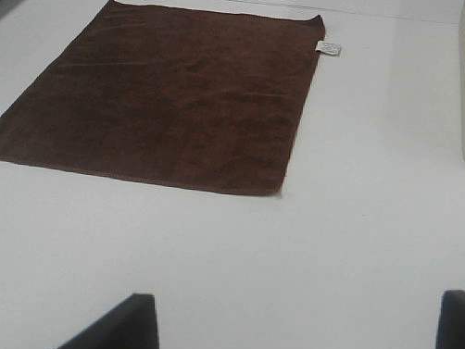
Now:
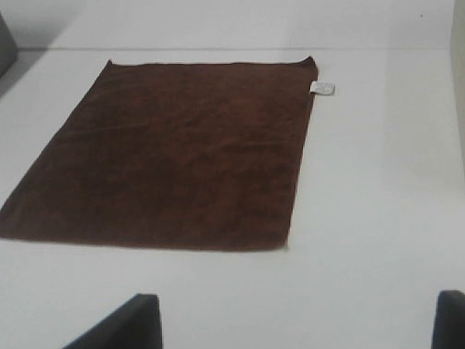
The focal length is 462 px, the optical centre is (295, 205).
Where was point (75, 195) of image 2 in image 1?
[68, 124]
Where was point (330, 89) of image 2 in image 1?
[336, 50]
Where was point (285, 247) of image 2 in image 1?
[279, 195]
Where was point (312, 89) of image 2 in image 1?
[318, 48]
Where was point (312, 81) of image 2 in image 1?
[318, 40]
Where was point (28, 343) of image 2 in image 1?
[10, 261]
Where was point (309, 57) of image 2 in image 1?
[318, 16]
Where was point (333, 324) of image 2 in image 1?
[321, 270]
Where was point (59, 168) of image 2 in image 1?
[53, 97]
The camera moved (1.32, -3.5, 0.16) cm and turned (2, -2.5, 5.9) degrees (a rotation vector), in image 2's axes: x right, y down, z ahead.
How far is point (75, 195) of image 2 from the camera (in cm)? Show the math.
Match in image 1: (68, 124)
Lens distortion: small
Without the rotation = (68, 124) rotated by (-2, 2.5, -5.9) degrees = (87, 164)
Parallax in y = 164 - 195 = -31 px
Pixels from centre = 164 - 205 = -41 px
Depth = (focal length * move down - pixels from centre * move ahead) / parallax = (462 * (-3.5) - (-41) * 0.16) / (-31) = (-1617 - (-6.56)) / (-31) = -1610.44 / (-31) = 51.9 cm
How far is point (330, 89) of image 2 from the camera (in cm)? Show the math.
Match in image 1: (336, 50)
Lens distortion: small
Without the rotation = (336, 50) rotated by (-2, 2.5, -5.9) degrees = (341, 63)
Parallax in y = 63 - 89 = -26 px
Pixels from centre = 63 - 205 = -142 px
Depth = (focal length * move down - pixels from centre * move ahead) / parallax = (462 * (-3.5) - (-142) * 0.16) / (-26) = (-1617 - (-22.72)) / (-26) = -1594.28 / (-26) = 61.3 cm
